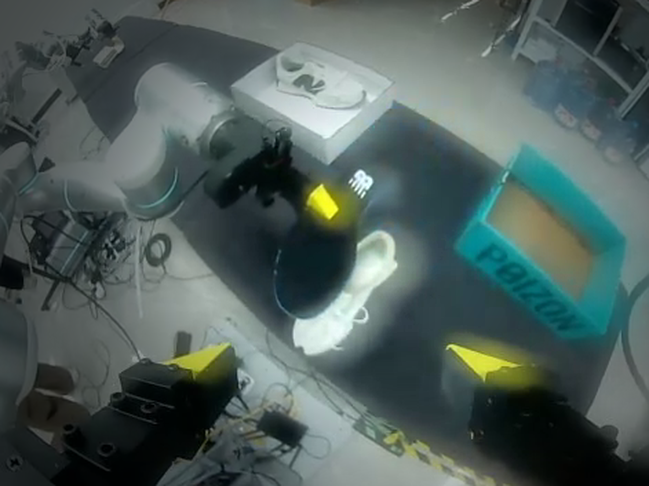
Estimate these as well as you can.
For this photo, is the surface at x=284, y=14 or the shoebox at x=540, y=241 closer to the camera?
The shoebox at x=540, y=241
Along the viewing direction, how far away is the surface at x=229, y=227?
69.2 cm
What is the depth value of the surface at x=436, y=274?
61.5 cm
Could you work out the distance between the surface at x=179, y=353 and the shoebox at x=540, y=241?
161.3 cm
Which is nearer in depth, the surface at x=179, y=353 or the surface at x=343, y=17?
The surface at x=179, y=353
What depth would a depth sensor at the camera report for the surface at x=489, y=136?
165.0 cm
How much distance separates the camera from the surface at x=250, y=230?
68.6 cm
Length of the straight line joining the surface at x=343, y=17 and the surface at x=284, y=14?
64.5 cm
